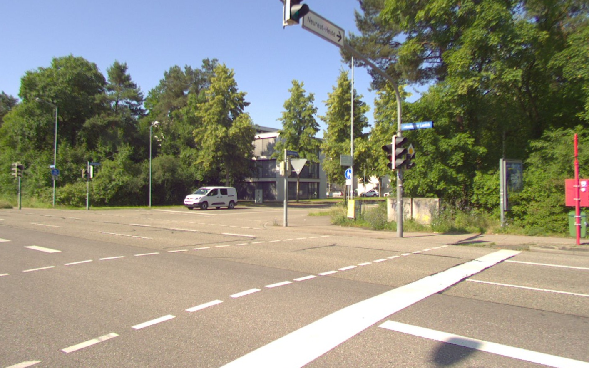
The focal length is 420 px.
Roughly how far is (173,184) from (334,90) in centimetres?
1927

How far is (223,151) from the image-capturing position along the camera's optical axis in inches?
1433

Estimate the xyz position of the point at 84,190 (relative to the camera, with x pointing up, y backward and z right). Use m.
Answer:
(-0.54, -35.02, -18.35)

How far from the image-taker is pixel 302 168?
19367 mm

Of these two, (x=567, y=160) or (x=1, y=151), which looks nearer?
(x=567, y=160)

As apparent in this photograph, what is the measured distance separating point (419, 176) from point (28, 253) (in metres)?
17.0

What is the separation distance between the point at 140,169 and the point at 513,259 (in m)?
34.8

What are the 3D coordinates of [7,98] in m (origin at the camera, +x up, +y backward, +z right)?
(11.05, -52.45, -38.24)

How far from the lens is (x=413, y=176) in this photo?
67.7ft

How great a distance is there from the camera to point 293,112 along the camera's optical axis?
47.1m

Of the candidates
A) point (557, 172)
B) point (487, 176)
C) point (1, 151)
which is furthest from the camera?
point (1, 151)

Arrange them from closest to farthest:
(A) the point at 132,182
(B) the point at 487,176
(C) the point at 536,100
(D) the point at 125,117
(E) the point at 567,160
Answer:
(E) the point at 567,160
(B) the point at 487,176
(C) the point at 536,100
(A) the point at 132,182
(D) the point at 125,117

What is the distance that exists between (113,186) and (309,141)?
21.5 metres

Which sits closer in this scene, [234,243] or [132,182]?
[234,243]

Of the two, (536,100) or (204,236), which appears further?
(536,100)

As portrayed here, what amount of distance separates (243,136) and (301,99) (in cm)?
1073

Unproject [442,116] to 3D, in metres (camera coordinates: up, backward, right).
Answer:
(3.42, -22.01, 7.57)

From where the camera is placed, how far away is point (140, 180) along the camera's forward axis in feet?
121

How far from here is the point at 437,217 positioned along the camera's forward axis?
1789 centimetres

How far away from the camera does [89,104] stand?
140 feet

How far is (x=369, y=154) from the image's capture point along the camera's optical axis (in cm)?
3045

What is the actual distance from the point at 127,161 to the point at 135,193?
9.81 ft

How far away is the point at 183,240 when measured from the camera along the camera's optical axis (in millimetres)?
11958
